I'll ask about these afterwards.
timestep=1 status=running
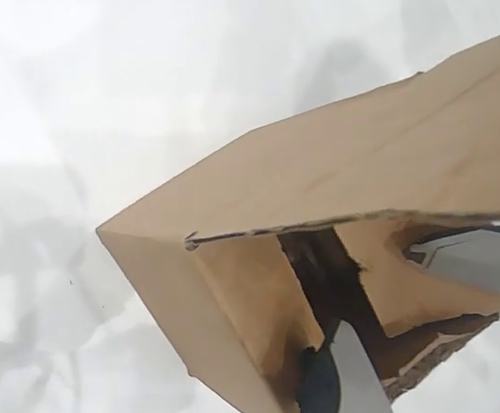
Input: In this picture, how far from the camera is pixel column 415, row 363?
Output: approx. 5.4 inches
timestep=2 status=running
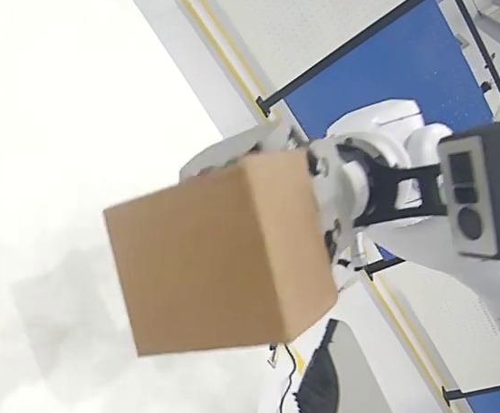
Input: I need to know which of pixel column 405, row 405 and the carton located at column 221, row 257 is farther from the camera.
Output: pixel column 405, row 405
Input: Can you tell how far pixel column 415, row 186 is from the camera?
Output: approx. 14.0 inches
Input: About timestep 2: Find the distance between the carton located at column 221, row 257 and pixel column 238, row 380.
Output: approx. 13.0 inches
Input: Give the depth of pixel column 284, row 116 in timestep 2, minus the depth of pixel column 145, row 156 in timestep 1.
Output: 122.4 inches
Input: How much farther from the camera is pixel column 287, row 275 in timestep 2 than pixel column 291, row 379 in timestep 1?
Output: 3.1 inches
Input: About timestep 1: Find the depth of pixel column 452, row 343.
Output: approx. 5.5 inches
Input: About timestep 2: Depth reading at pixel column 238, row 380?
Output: approx. 18.8 inches
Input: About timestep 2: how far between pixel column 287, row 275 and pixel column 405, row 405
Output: approx. 133.8 inches
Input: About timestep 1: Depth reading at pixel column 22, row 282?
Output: approx. 5.8 inches
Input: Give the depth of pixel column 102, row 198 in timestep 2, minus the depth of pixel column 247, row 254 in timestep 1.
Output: 11.3 inches
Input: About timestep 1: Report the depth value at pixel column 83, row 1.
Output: approx. 6.4 inches
